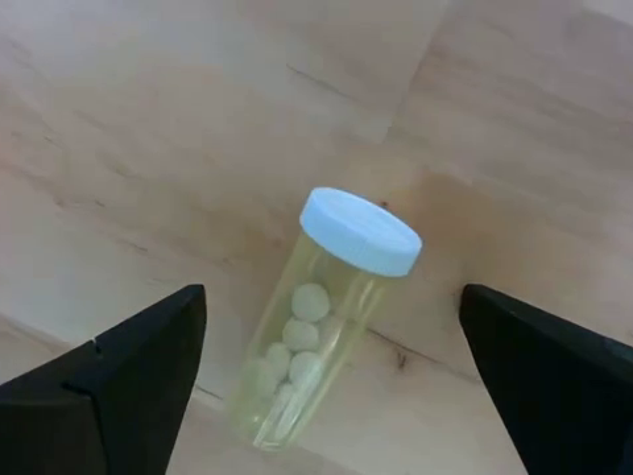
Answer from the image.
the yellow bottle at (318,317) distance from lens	11.4 centimetres
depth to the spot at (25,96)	10.6 centimetres
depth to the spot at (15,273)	12.1 centimetres
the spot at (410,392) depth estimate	11.9 centimetres
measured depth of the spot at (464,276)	10.7 centimetres
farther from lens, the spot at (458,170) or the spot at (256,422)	the spot at (256,422)
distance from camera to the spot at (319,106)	9.9 centimetres
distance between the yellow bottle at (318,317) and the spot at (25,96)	9.4 centimetres
